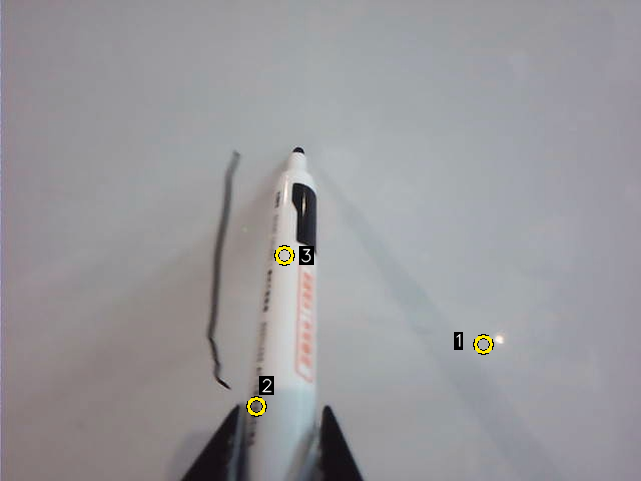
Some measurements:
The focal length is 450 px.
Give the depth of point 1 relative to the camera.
Around 0.192 metres.
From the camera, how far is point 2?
I'd say 0.092 metres.
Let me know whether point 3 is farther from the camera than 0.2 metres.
no
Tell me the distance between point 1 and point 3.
Looks like 0.111 metres.
